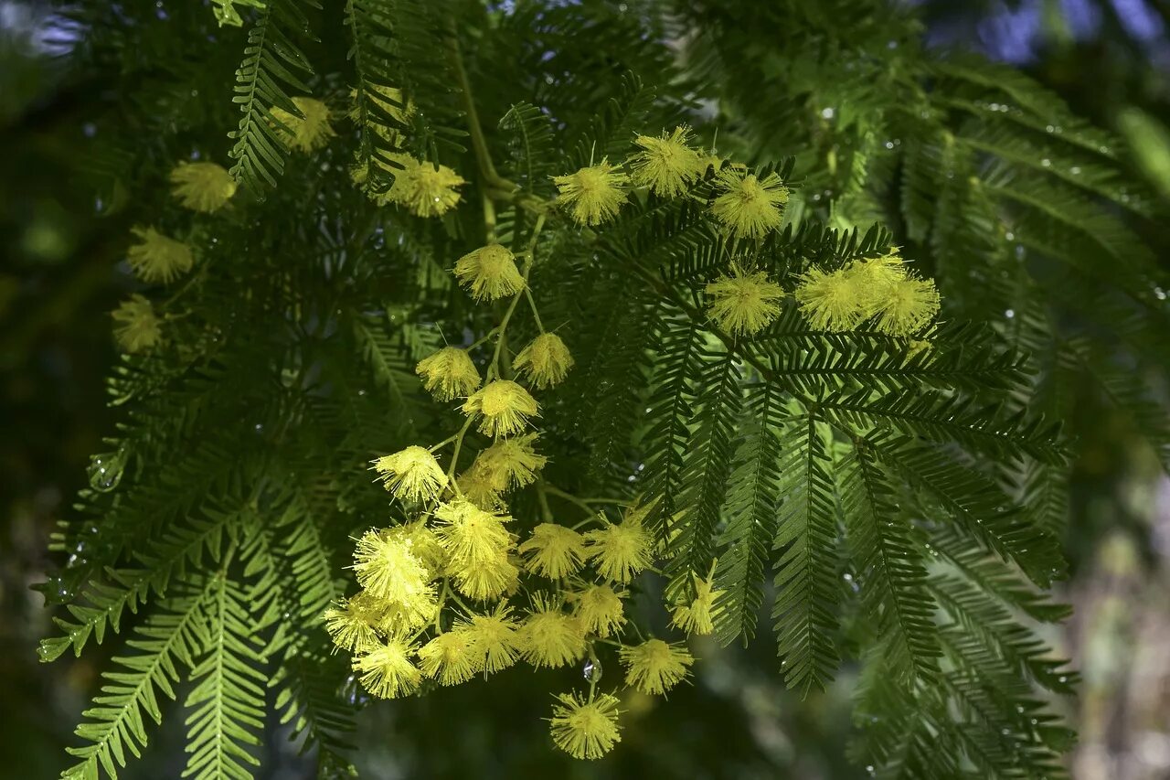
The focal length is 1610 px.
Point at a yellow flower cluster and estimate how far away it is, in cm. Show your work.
Pixel: (464, 511)
Edge pixels: (464, 679), (643, 136)
Size in the image = √((643 - 464)² + (679 - 136)²) = 572 px
Real size ≈ 6.3 cm
Depth = focal length · real size / size in the image = 1610 · 6.3 / 572 = 17.7 cm
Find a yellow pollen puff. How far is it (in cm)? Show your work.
Pixel: (393, 571)
Edge pixels: (360, 538), (430, 609)
Size in the image = √((430 - 360)² + (609 - 538)²) = 100 px
Real size ≈ 1.0 cm
Depth = focal length · real size / size in the image = 1610 · 1.0 / 100 = 16.1 cm
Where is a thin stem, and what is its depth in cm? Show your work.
Pixel: (475, 122)
Edge pixels: (452, 21), (492, 195)
Size in the image = √((492 - 452)² + (195 - 21)²) = 179 px
Real size ≈ 2.2 cm
Depth = focal length · real size / size in the image = 1610 · 2.2 / 179 = 19.8 cm
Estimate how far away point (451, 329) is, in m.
0.206
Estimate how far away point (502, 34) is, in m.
0.230
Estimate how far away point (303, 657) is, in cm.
20.1
